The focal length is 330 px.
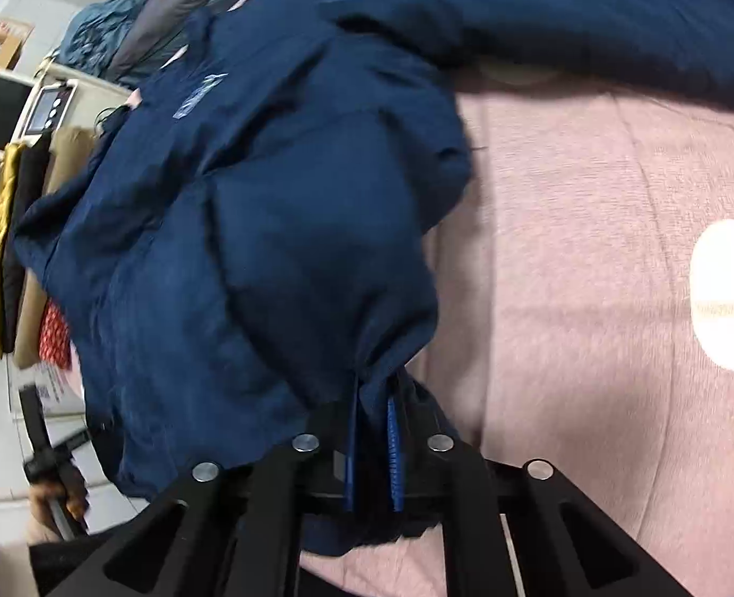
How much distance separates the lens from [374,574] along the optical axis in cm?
18.7

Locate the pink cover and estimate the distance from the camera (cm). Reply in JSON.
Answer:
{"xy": [609, 271], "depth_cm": 13.1}

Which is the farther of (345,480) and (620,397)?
(620,397)

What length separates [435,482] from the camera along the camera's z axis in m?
0.06

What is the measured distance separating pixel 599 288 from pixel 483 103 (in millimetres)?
127

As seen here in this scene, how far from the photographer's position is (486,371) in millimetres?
164

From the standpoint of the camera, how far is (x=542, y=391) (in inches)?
5.78

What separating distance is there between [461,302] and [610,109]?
0.15 metres

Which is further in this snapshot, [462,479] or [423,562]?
[423,562]

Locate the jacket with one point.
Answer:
(264, 207)

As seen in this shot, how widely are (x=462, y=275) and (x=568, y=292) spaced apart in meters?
0.06

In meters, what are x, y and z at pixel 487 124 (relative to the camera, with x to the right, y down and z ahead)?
(0.072, -0.104, 0.165)

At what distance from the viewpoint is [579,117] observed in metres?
0.14

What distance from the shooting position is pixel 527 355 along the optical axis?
0.15m

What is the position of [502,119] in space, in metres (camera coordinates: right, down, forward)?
(0.080, -0.106, 0.160)

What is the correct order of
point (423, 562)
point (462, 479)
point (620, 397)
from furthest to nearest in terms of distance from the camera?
1. point (423, 562)
2. point (620, 397)
3. point (462, 479)

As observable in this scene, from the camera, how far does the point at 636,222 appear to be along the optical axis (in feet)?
0.40

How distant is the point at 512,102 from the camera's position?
15.6 centimetres

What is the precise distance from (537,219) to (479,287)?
49 millimetres
